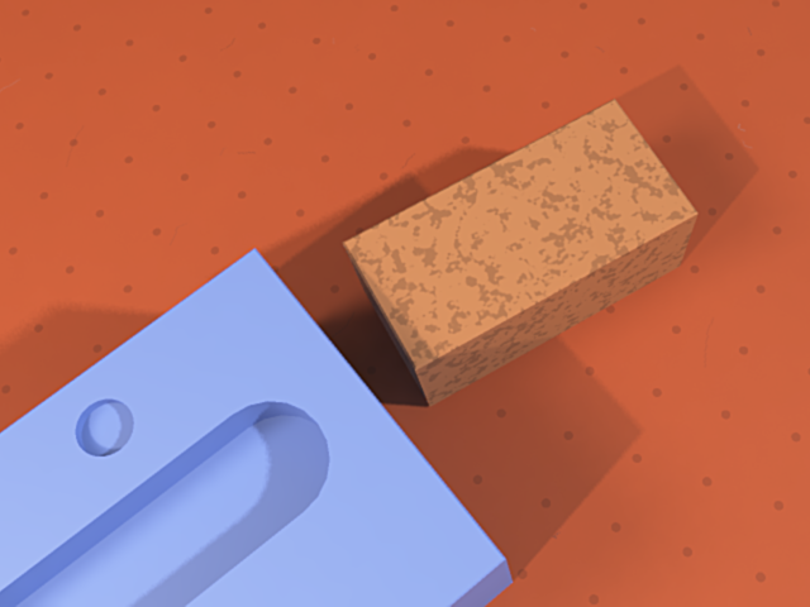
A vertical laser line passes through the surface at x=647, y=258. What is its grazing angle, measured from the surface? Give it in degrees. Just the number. 0
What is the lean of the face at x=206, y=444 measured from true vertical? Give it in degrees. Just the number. 0
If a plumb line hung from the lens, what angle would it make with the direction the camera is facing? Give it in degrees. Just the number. 22
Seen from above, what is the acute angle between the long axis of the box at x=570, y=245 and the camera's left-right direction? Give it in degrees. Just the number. 28
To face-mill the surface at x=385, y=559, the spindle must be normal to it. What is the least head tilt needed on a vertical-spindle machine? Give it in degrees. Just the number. 0
